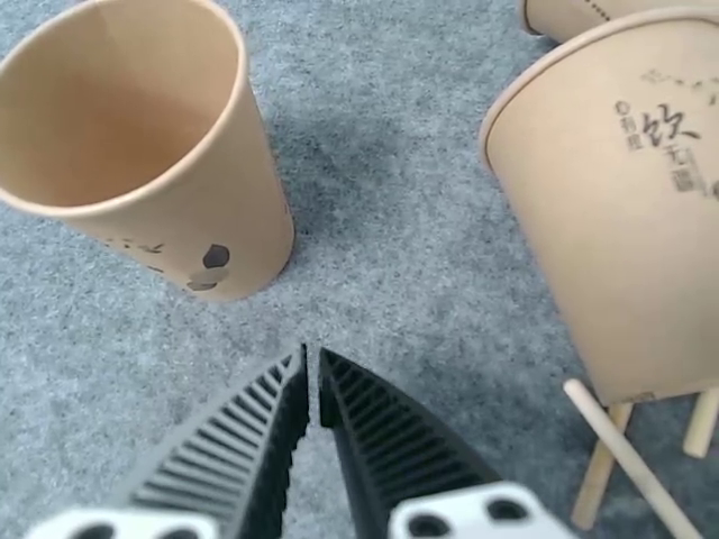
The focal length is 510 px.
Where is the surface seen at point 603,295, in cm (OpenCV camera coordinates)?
(5.5, 0.5, 11.3)

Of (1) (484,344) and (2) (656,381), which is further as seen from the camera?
(1) (484,344)

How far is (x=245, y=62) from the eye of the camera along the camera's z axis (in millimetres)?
111

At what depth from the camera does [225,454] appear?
0.290ft

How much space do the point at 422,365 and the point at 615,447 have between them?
5.4 cm

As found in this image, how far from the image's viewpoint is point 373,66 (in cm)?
19.5

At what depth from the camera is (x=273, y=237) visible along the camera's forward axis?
6.11 inches

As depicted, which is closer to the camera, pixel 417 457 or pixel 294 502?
pixel 417 457

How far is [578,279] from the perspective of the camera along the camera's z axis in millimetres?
119

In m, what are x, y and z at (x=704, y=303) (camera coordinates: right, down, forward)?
(0.069, 0.006, 0.101)

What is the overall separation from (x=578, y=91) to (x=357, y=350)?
92 mm

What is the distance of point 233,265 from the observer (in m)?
0.149

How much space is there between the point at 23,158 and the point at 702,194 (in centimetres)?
15.4

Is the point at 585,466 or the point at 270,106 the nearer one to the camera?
the point at 585,466

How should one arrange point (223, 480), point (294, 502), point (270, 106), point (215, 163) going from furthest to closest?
point (270, 106) → point (294, 502) → point (215, 163) → point (223, 480)

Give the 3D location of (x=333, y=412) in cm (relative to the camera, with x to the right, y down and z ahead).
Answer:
(-0.5, 3.0, 10.9)

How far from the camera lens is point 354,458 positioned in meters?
0.088

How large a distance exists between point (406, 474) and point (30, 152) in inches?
4.64

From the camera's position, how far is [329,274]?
0.168 m

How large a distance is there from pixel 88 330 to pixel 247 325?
0.191 ft

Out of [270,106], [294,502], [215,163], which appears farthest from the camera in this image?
[270,106]

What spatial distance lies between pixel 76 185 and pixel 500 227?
127 millimetres

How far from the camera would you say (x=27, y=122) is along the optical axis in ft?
0.415
